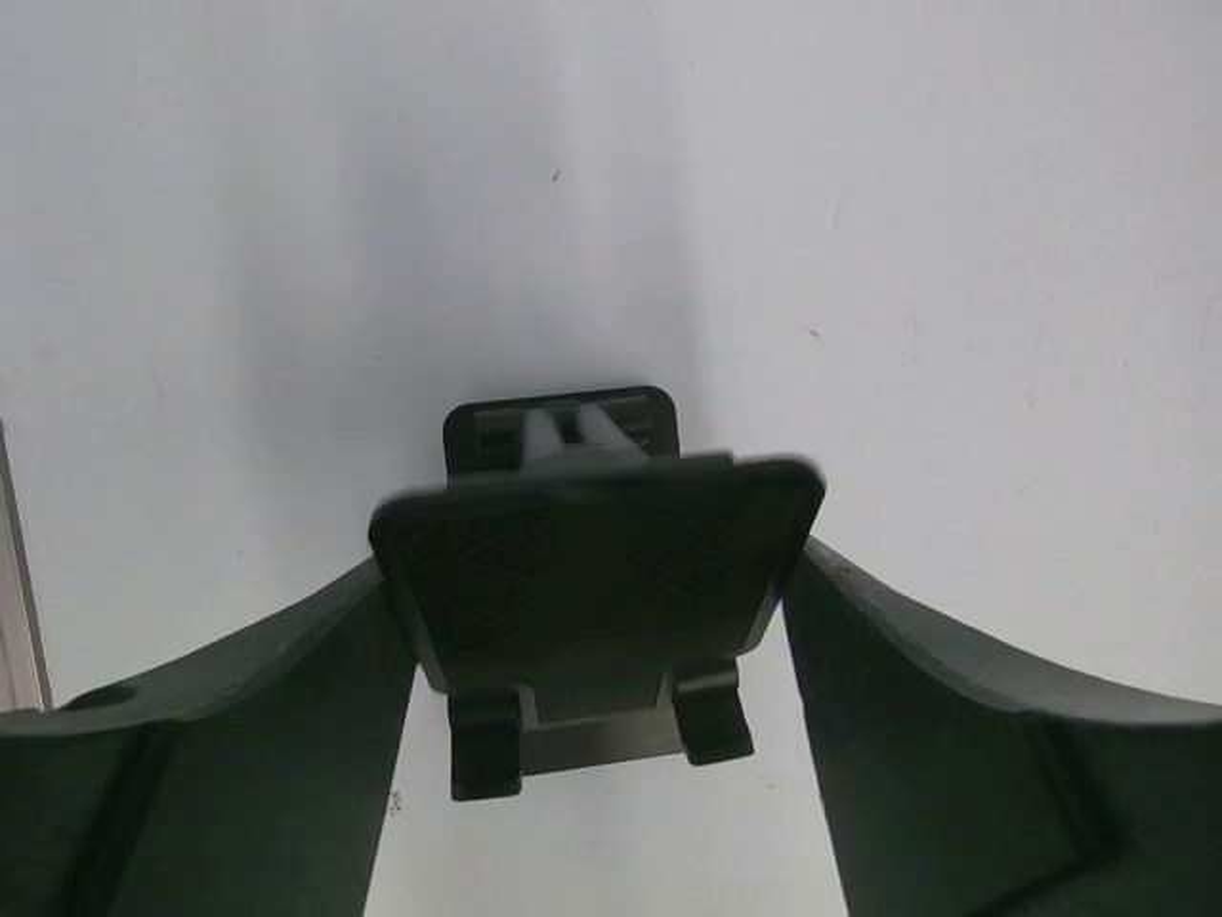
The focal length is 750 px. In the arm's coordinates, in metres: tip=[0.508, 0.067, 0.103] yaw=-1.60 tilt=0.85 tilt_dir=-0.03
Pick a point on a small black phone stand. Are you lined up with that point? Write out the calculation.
Small black phone stand: pixel (596, 575)
Spot straight below the gripper: (608, 553)
Offset right in the image ≈ -0.002 m
Offset up in the image ≈ 0.000 m
Image right, in the arm's axes = (cos(yaw), sin(yaw)) = (cos(-1.60), sin(-1.60)) = (-0.029, -1.000)
Image up, in the arm's axes = (-sin(yaw), cos(yaw)) = (1.000, -0.029)
Move = offset right * image right + offset up * image up = -0.002 * (-0.029, -1.000) + 0.000 * (1.000, -0.029) = (0.000, 0.002) m
New position = tip + move = (0.508, 0.067) + (0.000, 0.002) = (0.508, 0.069) m
Distance to move = sqrt(0.000^2 + 0.002^2) = 0.002 m
Lined up (within 0.02 m)? 0.002 < 0.02, so yes
